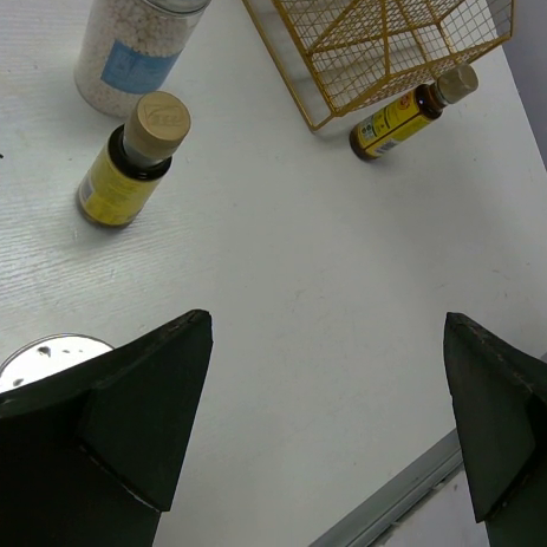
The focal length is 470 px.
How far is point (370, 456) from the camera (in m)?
0.46
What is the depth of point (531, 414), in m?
0.08
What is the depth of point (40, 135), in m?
0.34
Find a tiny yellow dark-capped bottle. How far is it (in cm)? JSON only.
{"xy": [415, 109], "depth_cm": 44.5}
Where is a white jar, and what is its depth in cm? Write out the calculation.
Location: (142, 20)
Endpoints: (87, 27), (179, 52)
Size in pixels = sqrt((179 - 87)**2 + (52 - 27)**2) = 95 px
True size ~ 5.9 cm
Depth = focal length * true size / size in pixels = 470 * 5.9 / 95 = 29.2 cm
